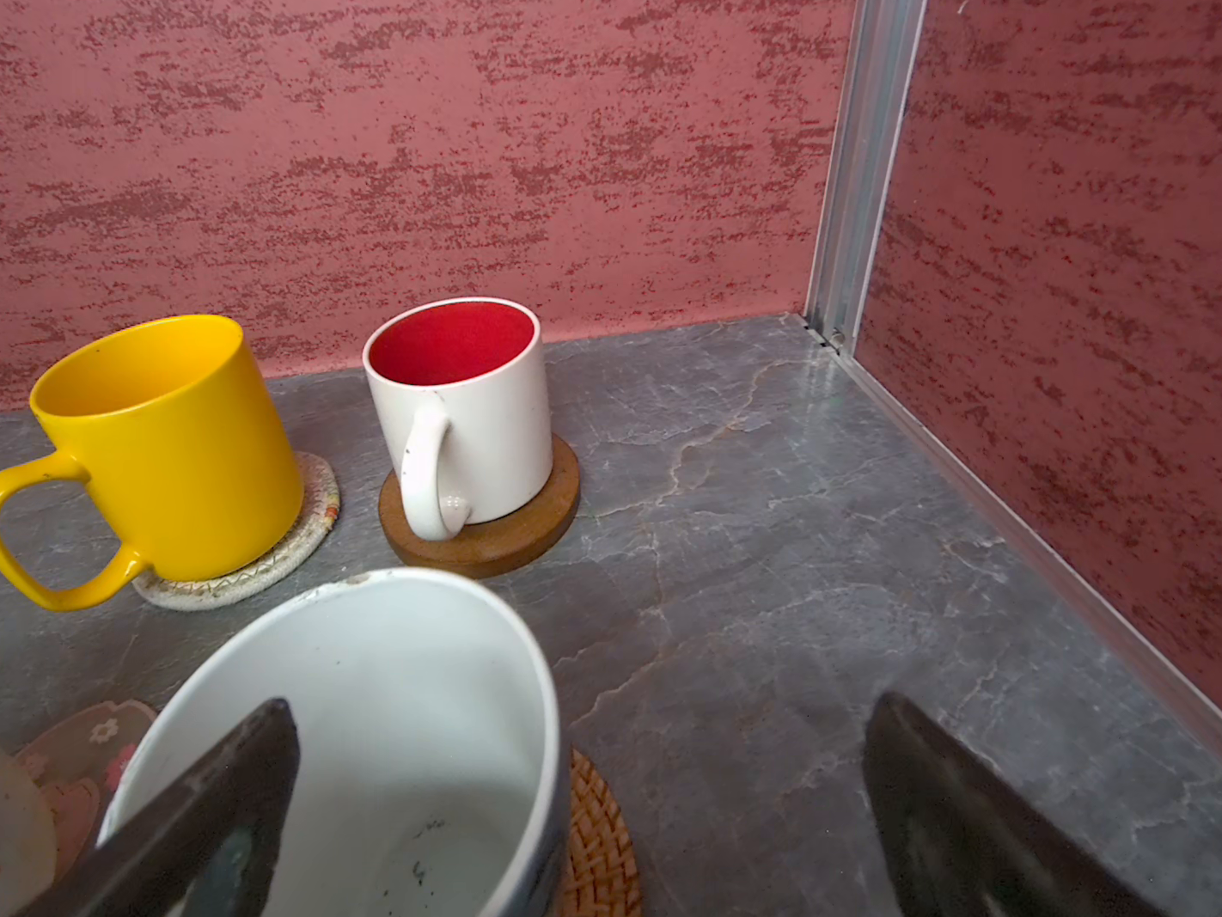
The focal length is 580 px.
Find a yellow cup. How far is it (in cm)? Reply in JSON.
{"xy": [155, 409], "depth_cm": 22.5}
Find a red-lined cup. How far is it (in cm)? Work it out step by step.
Position in the image: (453, 363)
Edge pixels: (439, 301), (499, 516)
Size in the image = √((499 − 439)² + (516 − 301)²) = 223 px
Physical size ≈ 11.1 cm
Distance from the camera = focal length × physical size / size in the image = 580 × 11.1 / 223 = 28.9 cm
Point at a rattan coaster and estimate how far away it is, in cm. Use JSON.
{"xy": [607, 842], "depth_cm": 18.4}
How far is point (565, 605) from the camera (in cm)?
26.5
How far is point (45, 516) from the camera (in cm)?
33.7
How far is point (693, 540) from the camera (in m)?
0.29
